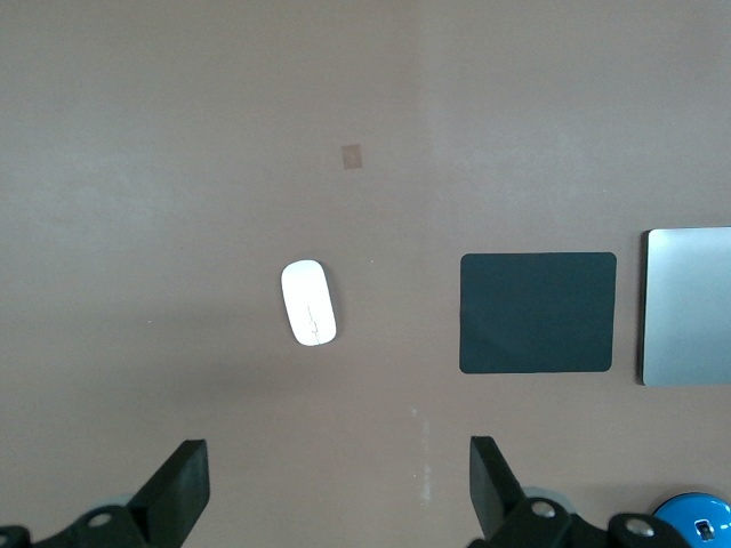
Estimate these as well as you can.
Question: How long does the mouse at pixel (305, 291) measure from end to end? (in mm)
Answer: That's around 111 mm.

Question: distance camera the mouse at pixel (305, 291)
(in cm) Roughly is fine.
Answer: That's 57 cm.

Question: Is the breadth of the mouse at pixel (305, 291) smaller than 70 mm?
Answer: yep

